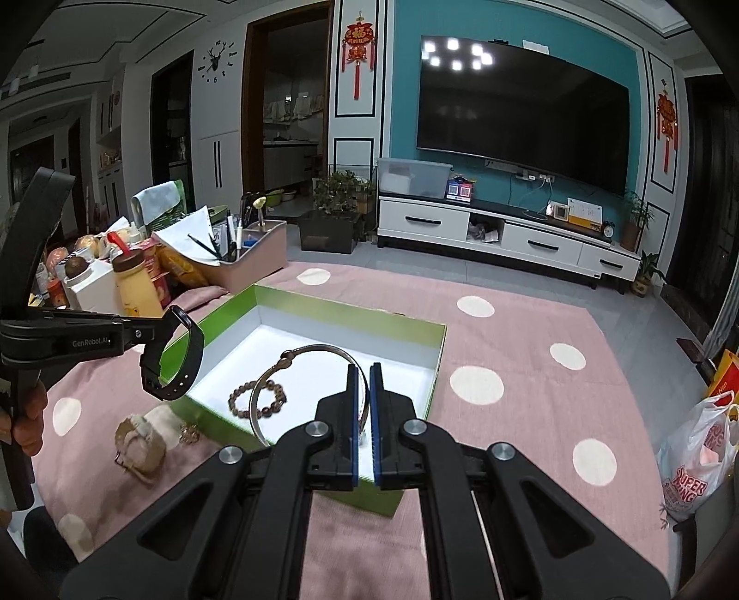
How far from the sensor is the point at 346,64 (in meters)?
1.611

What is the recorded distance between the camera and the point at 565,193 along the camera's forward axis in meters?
1.606

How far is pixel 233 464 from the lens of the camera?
0.061m

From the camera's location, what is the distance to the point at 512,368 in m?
0.355

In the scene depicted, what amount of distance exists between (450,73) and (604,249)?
5.351ft

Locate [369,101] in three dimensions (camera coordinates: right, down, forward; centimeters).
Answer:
(2.7, -147.1, 173.2)

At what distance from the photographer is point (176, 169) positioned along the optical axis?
3.007m

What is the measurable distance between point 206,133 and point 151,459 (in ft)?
10.134

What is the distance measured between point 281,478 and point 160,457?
0.266 metres

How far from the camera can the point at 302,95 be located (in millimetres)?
3265

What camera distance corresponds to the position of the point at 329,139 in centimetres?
196.3

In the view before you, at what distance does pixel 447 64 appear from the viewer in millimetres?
1423

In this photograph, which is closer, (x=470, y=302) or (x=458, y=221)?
(x=470, y=302)

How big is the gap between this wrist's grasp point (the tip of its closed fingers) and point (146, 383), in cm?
16.6

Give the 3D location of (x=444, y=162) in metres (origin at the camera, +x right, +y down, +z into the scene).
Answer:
(0.569, -1.000, 1.837)

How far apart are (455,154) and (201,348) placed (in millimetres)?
2077

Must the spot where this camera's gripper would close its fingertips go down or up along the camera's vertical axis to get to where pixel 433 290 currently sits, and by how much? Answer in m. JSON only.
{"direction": "up", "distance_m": 0.056}

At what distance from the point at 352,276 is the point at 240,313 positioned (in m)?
0.262

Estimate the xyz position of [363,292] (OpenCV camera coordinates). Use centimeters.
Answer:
(-0.4, -1.4, 53.0)

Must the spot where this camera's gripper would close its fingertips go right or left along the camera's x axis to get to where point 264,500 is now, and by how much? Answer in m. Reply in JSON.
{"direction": "left", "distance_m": 0.024}

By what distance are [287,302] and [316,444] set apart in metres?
0.327

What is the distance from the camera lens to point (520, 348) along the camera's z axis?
391 millimetres

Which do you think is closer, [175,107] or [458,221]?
[458,221]

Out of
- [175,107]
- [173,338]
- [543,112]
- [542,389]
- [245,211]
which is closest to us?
[542,389]

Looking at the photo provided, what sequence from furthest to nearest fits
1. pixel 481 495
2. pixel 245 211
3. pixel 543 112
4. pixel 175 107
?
pixel 175 107, pixel 543 112, pixel 245 211, pixel 481 495

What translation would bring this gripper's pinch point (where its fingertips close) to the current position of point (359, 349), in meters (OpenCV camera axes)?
(-0.009, 0.029, 0.246)

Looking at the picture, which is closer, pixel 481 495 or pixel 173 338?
pixel 481 495
